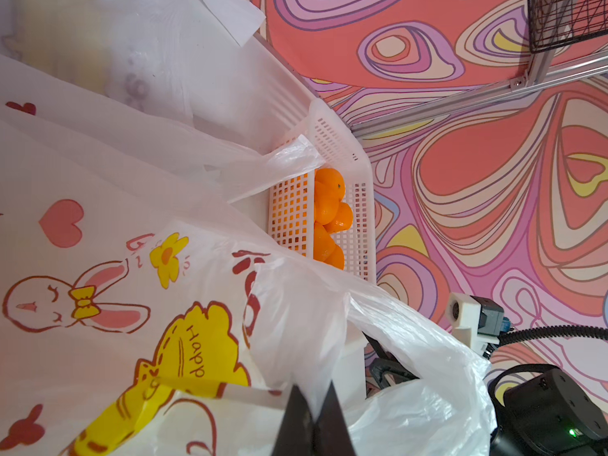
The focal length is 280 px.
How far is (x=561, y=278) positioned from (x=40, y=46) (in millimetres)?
888

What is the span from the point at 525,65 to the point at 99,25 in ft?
2.62

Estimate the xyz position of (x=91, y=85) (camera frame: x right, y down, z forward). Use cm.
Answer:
(-18.8, -11.8, 24.7)

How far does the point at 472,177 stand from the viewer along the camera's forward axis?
2.302 feet

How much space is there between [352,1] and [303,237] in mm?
386

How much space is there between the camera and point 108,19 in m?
0.26

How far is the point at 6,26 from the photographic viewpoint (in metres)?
0.20

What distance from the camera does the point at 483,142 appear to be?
697 mm

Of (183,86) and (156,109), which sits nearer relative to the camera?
(156,109)

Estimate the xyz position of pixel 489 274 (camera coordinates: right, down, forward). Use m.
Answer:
(0.451, 0.105, 0.662)

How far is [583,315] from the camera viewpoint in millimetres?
569

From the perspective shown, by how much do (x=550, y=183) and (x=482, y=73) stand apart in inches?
11.21

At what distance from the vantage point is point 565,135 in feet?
2.01

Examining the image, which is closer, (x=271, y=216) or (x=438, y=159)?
(x=271, y=216)

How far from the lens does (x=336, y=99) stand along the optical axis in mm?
717

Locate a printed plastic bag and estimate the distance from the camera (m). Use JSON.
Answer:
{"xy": [62, 283], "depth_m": 0.189}

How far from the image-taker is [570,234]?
59.0cm

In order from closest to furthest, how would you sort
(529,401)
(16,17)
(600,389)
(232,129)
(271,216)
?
(16,17) → (529,401) → (232,129) → (271,216) → (600,389)
